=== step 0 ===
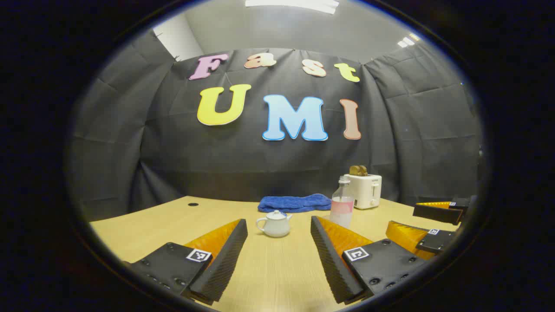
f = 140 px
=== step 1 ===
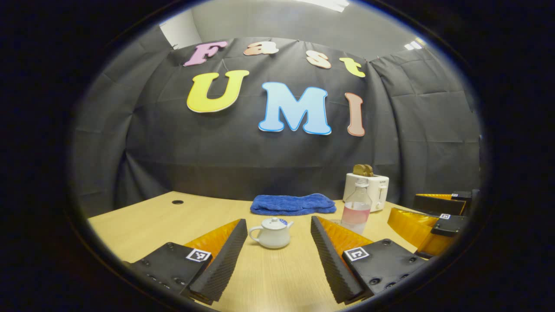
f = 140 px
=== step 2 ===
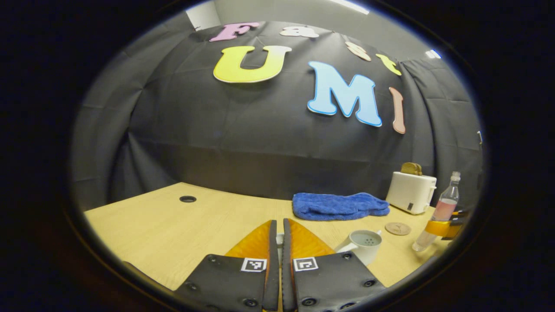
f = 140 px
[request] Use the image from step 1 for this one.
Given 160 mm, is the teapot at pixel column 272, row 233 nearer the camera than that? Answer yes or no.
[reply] No
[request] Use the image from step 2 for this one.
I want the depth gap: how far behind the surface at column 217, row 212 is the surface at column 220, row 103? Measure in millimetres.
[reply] The surface at column 220, row 103 is farther by 145 mm.
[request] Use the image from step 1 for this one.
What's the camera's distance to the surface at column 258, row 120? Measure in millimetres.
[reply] I'd estimate 661 mm.
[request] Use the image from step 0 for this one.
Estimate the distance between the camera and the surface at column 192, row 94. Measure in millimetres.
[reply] 756 mm, roughly.
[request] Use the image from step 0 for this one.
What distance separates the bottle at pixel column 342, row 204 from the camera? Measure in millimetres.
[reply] 318 mm, roughly.
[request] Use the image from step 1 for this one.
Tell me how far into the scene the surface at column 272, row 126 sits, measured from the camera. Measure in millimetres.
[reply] Close to 666 mm.
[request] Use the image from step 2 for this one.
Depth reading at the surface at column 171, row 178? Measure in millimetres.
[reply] Estimated at 497 mm.
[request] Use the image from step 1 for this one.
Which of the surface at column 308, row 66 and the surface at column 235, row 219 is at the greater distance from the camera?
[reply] The surface at column 308, row 66 is further away.
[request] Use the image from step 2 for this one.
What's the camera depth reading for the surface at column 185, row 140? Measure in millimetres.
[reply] It's about 471 mm away.
